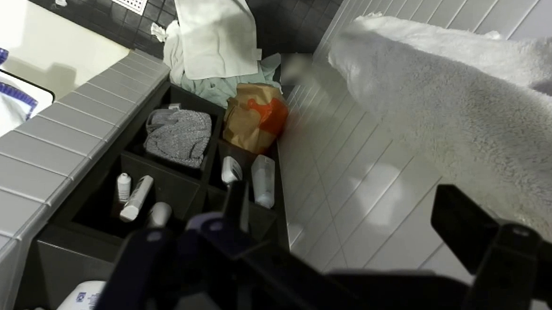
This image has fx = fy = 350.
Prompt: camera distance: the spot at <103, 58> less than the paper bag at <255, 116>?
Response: no

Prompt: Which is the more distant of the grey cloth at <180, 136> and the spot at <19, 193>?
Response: grey cloth at <180, 136>

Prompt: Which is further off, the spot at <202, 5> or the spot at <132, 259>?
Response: spot at <202, 5>

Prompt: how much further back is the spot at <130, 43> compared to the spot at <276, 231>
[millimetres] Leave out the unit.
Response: 442

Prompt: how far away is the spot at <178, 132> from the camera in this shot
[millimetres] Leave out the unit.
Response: 938

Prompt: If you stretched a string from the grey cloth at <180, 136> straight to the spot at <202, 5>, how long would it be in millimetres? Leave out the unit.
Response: 534

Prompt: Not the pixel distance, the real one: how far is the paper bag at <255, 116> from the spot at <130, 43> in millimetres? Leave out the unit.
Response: 571

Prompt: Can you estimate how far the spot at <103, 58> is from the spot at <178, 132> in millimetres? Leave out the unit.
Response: 614

